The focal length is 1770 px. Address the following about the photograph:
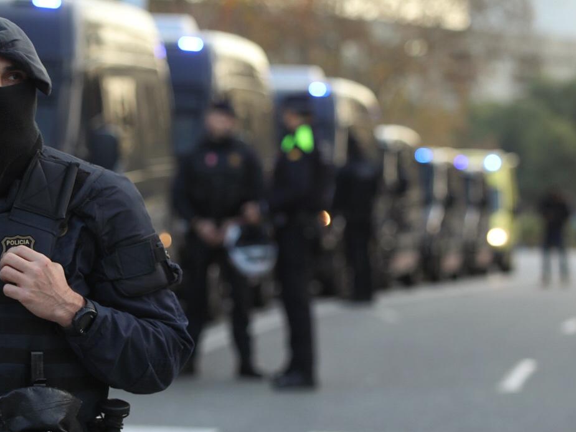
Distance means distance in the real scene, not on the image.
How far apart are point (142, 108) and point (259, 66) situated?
317 inches

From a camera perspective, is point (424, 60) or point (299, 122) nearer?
point (299, 122)

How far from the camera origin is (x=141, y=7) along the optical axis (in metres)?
24.3

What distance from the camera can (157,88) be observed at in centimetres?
1539

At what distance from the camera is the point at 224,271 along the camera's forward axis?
42.9 feet

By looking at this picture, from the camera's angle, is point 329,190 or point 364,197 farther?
point 364,197

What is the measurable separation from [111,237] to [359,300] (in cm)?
1922

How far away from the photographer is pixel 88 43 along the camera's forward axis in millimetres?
12836

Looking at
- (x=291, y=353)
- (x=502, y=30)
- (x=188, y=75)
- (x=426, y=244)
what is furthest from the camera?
(x=502, y=30)

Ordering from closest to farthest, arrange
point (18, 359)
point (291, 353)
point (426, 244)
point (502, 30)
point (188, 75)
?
point (18, 359)
point (291, 353)
point (188, 75)
point (426, 244)
point (502, 30)

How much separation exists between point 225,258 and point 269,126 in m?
10.2

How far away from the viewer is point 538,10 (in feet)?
236

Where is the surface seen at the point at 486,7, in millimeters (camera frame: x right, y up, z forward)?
(6576, 6924, 59147)

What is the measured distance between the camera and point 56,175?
3649 mm

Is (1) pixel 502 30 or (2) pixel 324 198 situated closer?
(2) pixel 324 198

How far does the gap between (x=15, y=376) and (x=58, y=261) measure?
25cm

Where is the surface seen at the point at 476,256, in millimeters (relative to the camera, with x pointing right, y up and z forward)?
(4046, -865, 38419)

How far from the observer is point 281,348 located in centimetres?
1599

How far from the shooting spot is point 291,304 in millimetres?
12089

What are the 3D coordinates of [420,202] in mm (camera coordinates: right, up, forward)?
(2314, 235, 31264)

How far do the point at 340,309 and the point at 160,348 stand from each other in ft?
59.9

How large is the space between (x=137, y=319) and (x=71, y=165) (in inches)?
13.9

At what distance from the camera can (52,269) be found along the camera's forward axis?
345cm
